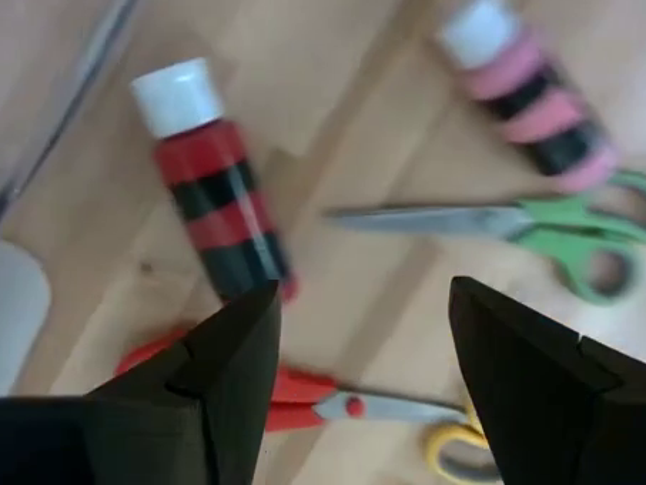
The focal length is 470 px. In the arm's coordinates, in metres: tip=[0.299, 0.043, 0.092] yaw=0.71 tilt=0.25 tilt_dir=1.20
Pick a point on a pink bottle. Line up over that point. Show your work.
Pink bottle: at (529, 93)
Where the gripper would land: (303, 211)
Error right in the picture ≈ 0.088 m
Error up in the picture ≈ 0.052 m
Picture right, in the arm's axes = (cos(yaw), sin(yaw)) = (cos(0.71), sin(0.71)) = (0.758, 0.652)
Picture up, in the arm's axes = (-sin(yaw), cos(yaw)) = (-0.652, 0.758)
Move = error right * picture right + error up * picture up = 0.088 * (0.758, 0.652) + 0.052 * (-0.652, 0.758) = (0.033, 0.097) m
Goal = tip + move = (0.299, 0.043) + (0.033, 0.097) = (0.332, 0.140) m
Length of the move = sqrt(0.033^2 + 0.097^2) = 0.102 m
Lined up already (within 0.02 m)? 0.102 >= 0.02, so no
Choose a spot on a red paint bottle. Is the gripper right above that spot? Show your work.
Red paint bottle: at (214, 204)
Where the gripper would land: (303, 211)
Error right in the picture ≈ -0.037 m
Error up in the picture ≈ 0.011 m
Picture right, in the arm's axes = (cos(yaw), sin(yaw)) = (cos(0.71), sin(0.71)) = (0.758, 0.652)
Picture up, in the arm's axes = (-sin(yaw), cos(yaw)) = (-0.652, 0.758)
Move = error right * picture right + error up * picture up = -0.037 * (0.758, 0.652) + 0.011 * (-0.652, 0.758) = (-0.035, -0.016) m
Goal = tip + move = (0.299, 0.043) + (-0.035, -0.016) = (0.264, 0.027) m
Length of the move = sqrt((-0.035)^2 + (-0.016)^2) = 0.038 m
Lined up (within 0.02 m)? 0.038 >= 0.02, so no
